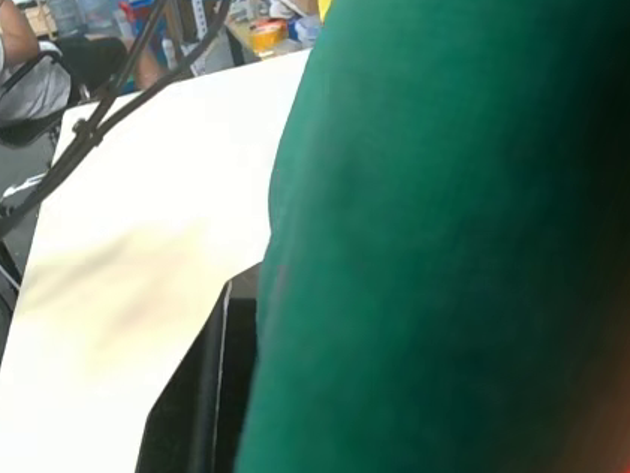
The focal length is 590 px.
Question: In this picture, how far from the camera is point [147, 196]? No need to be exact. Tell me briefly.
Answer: That's 43 centimeters.

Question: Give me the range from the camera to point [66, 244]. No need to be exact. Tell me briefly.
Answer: Depth: 40 centimeters.

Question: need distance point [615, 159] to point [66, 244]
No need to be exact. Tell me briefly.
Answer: Approximately 40 centimeters.

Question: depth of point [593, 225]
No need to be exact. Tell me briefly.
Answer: Estimated at 5 centimeters.

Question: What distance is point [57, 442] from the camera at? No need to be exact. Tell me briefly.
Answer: Close to 25 centimeters.

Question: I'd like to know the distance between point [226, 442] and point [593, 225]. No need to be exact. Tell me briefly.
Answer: ~4 centimeters

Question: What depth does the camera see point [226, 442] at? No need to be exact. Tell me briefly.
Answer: Approximately 6 centimeters.

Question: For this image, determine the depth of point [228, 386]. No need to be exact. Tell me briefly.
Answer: Somewhere near 7 centimeters.

